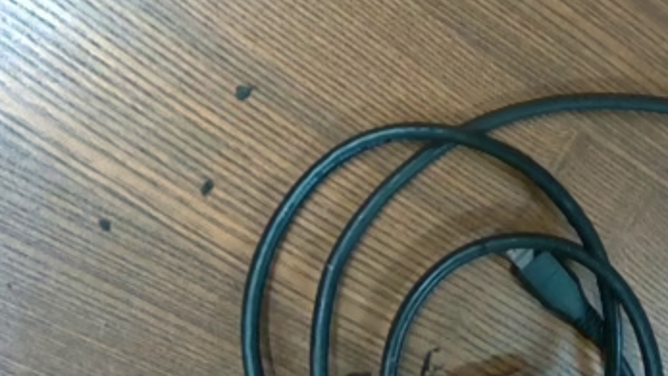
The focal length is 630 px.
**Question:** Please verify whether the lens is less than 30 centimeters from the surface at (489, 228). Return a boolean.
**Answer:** True

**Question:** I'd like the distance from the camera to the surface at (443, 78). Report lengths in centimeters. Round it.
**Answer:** About 20 centimeters from the camera.

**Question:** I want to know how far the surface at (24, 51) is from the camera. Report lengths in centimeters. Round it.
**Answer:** It's 18 centimeters away.

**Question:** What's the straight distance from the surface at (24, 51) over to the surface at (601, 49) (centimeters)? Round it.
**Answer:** Straight line: 18 centimeters.

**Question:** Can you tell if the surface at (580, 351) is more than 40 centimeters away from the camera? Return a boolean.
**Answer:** False

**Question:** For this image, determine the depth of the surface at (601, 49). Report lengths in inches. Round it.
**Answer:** 8 inches or so.

